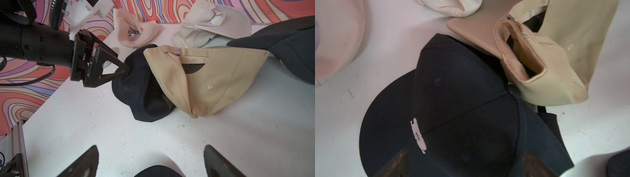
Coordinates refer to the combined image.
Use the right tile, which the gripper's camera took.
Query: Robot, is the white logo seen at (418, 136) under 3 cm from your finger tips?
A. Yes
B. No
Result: B
